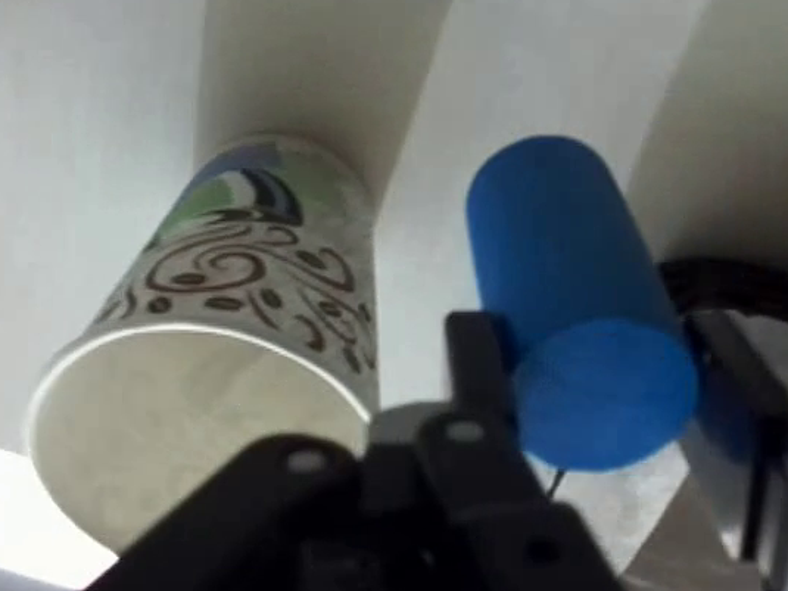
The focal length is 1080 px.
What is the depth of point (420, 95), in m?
0.321
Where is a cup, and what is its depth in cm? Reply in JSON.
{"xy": [221, 357], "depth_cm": 25.6}
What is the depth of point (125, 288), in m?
0.264
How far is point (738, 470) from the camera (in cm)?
14.2
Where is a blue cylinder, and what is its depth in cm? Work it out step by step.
Location: (575, 298)
Edge pixels: (501, 324), (658, 278)
Size in the image = √((658 - 501)² + (324 - 278)²) = 164 px
Real size ≈ 2.5 cm
Depth = focal length · real size / size in the image = 1080 · 2.5 / 164 = 16.5 cm
